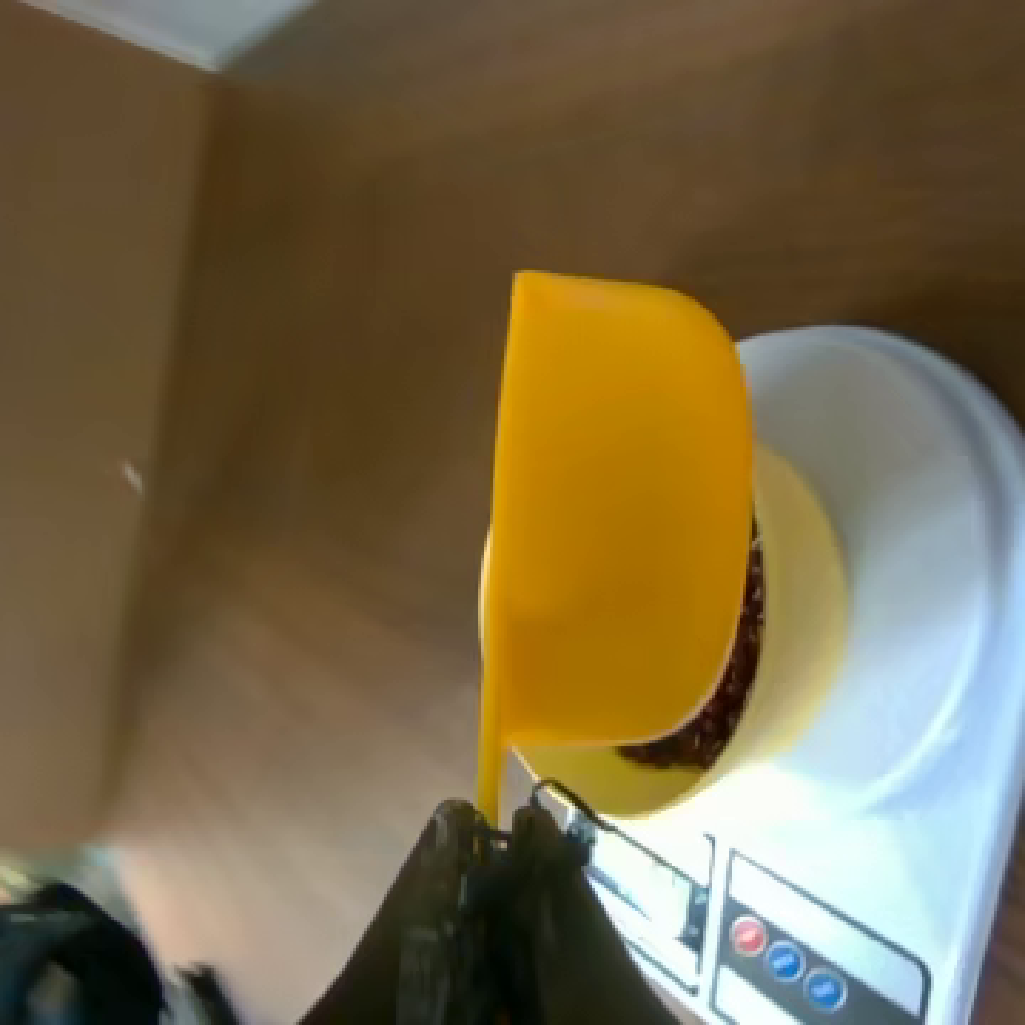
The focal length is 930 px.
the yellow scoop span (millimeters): 55
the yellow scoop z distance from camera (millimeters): 101
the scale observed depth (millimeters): 264
